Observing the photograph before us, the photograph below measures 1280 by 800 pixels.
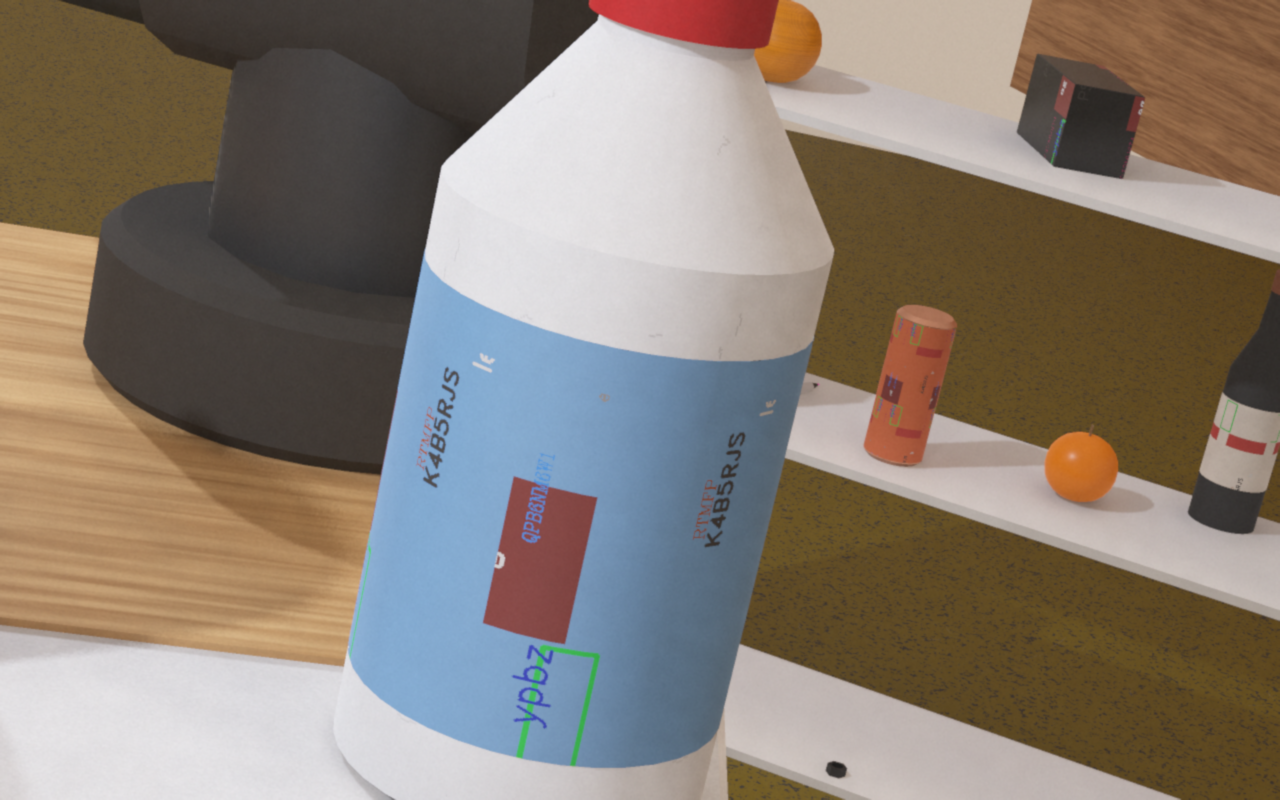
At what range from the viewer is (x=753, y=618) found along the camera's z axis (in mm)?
2786

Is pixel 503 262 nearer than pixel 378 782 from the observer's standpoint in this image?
Yes

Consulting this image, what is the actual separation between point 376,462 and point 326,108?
0.255 feet

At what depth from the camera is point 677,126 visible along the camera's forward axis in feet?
1.417

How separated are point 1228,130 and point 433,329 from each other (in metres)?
5.088

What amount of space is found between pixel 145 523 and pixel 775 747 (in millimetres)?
1963

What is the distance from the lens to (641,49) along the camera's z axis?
1.430ft

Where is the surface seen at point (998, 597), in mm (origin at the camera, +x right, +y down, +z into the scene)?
(390, 215, 2994)

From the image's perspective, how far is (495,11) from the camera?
0.571 meters

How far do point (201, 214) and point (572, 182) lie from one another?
23.1cm

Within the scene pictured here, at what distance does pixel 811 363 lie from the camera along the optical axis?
145.45 inches

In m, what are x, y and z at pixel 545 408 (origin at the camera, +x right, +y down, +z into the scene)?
(-0.015, 0.001, 0.434)

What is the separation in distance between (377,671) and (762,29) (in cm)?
12.5

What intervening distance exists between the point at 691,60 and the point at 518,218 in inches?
1.48

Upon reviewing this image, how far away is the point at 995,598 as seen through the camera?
2.989 m

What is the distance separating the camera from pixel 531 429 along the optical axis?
0.435m

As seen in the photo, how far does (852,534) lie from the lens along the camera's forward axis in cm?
308.6

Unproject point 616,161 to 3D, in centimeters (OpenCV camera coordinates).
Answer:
(-0.4, -3.7, 43.0)

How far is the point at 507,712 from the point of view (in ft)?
1.473
